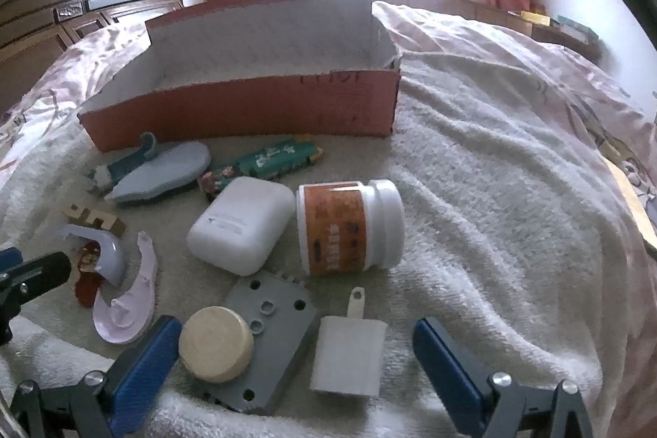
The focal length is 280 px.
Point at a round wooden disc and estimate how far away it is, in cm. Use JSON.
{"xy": [216, 344], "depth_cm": 10.1}
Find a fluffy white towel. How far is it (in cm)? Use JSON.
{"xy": [492, 209], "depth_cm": 14.3}
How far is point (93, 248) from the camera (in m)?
0.14
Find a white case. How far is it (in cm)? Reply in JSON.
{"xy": [239, 225], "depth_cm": 12.9}
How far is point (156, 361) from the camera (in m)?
0.09
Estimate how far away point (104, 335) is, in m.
0.12
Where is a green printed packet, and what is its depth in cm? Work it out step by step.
Position in the image: (276, 161)
Edge pixels: (201, 189), (317, 145)
Size in pixels = sqrt((317 - 201)**2 + (189 - 145)**2) = 124 px
Actual size ~ 7.7 cm
Depth = focal length * actual size / size in pixels = 280 * 7.7 / 124 = 17.4 cm
